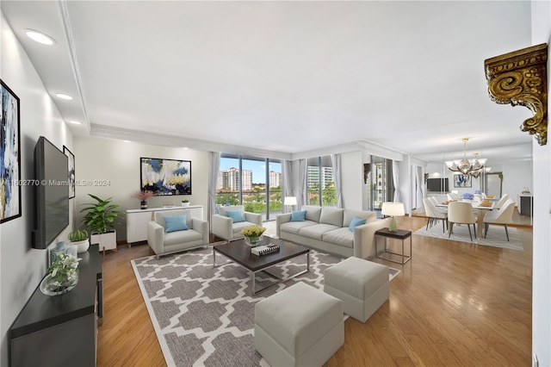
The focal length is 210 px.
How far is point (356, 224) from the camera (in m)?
3.992
